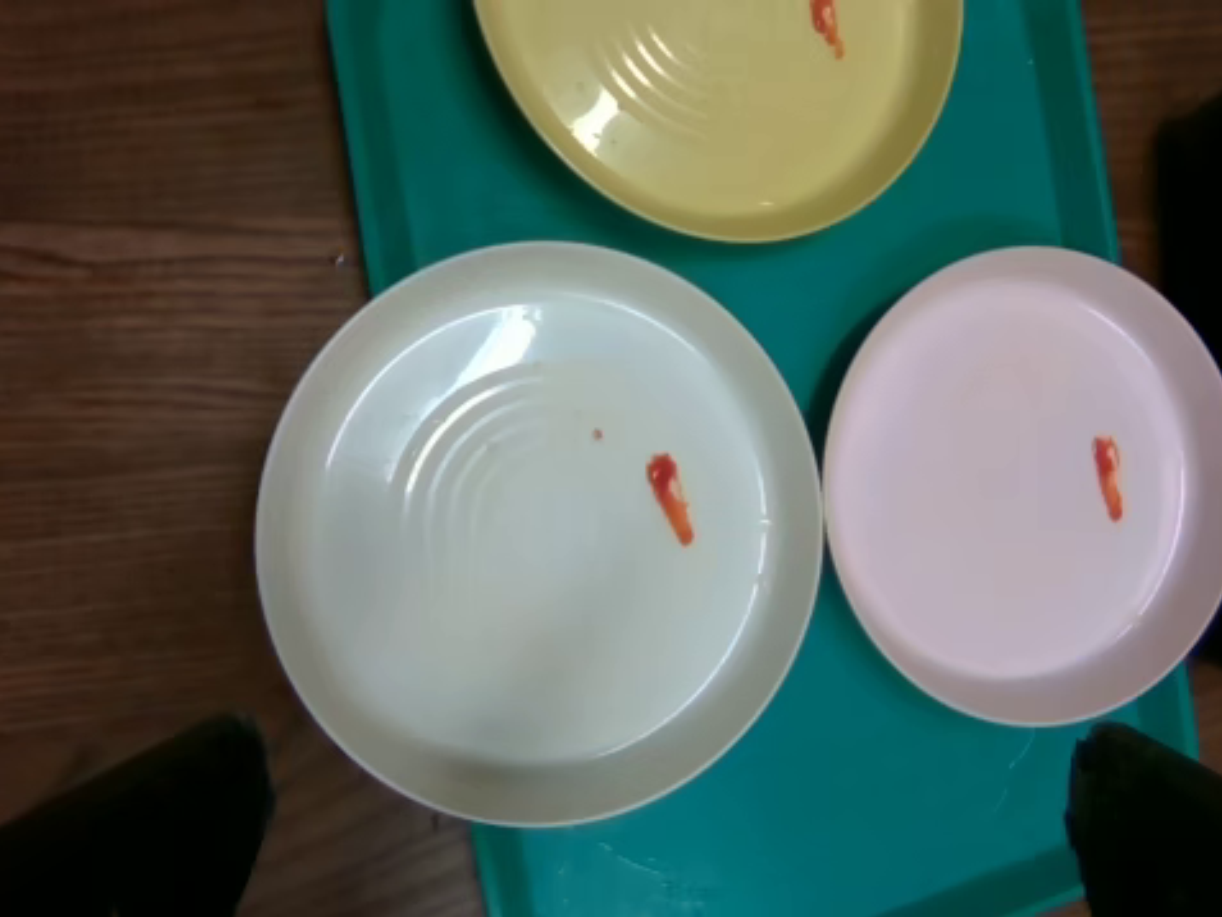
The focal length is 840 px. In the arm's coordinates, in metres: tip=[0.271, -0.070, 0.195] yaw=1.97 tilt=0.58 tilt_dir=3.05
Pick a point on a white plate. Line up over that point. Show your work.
White plate: pixel (539, 528)
Where the gripper would land: (496, 589)
Offset right in the image ~ 0.014 m
Offset up in the image ~ 0.020 m
Image right, in the arm's axes = (cos(yaw), sin(yaw)) = (cos(1.97), sin(1.97)) = (-0.389, 0.921)
Image up, in the arm's axes = (-sin(yaw), cos(yaw)) = (-0.921, -0.389)
Move = offset right * image right + offset up * image up = 0.014 * (-0.389, 0.921) + 0.020 * (-0.921, -0.389) = (-0.024, 0.005) m
Target = tip + move = (0.271, -0.070) + (-0.024, 0.005) = (0.247, -0.065) m
Distance to move = sqrt((-0.024)**2 + 0.005**2) = 0.025 m
Lined up already (within 0.02 m)? 0.025 >= 0.02, so no
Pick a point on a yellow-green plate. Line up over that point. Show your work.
Yellow-green plate: pixel (718, 116)
Where the gripper would land: (496, 589)
Offset right in the image ~ 0.077 m
Offset up in the image ~ 0.173 m
Image right, in the arm's axes = (cos(yaw), sin(yaw)) = (cos(1.97), sin(1.97)) = (-0.389, 0.921)
Image up, in the arm's axes = (-sin(yaw), cos(yaw)) = (-0.921, -0.389)
Move = offset right * image right + offset up * image up = 0.077 * (-0.389, 0.921) + 0.173 * (-0.921, -0.389) = (-0.189, 0.004) m
Target = tip + move = (0.271, -0.070) + (-0.189, 0.004) = (0.082, -0.066) m
Distance to move = sqrt((-0.189)**2 + 0.004**2) = 0.189 m
Lined up already (within 0.02 m)? 0.189 >= 0.02, so no
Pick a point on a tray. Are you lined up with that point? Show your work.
Tray: pixel (398, 154)
Where the gripper would land: (496, 589)
Offset right in the image ~ -0.036 m
Offset up in the image ~ 0.147 m
Image right, in the arm's axes = (cos(yaw), sin(yaw)) = (cos(1.97), sin(1.97)) = (-0.389, 0.921)
Image up, in the arm's axes = (-sin(yaw), cos(yaw)) = (-0.921, -0.389)
Move = offset right * image right + offset up * image up = -0.036 * (-0.389, 0.921) + 0.147 * (-0.921, -0.389) = (-0.121, -0.090) m
Target = tip + move = (0.271, -0.070) + (-0.121, -0.090) = (0.150, -0.160) m
Distance to move = sqrt((-0.121)**2 + (-0.090)**2) = 0.151 m
Lined up (within 0.02 m)? 0.151 >= 0.02, so no
